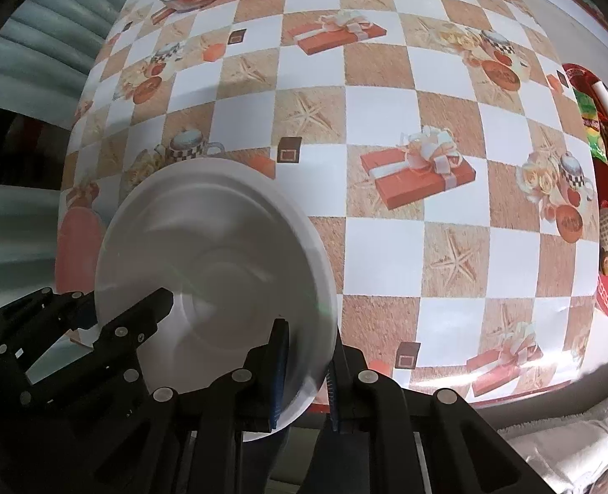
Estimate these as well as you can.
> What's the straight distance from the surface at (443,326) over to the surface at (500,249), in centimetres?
Approximately 8.9 centimeters.
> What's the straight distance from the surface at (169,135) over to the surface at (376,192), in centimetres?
Approximately 23.1 centimeters.
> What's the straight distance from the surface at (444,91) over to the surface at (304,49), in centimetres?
Approximately 14.8 centimeters.
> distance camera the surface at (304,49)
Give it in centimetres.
Approximately 21.1 centimeters.
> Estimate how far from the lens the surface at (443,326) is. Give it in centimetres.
Approximately 19.4 centimeters.
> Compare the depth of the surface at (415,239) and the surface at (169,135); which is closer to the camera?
The surface at (415,239).
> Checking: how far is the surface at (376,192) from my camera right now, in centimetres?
Approximately 20.5 centimeters.
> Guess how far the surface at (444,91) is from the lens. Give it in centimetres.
Approximately 18.7 centimeters.
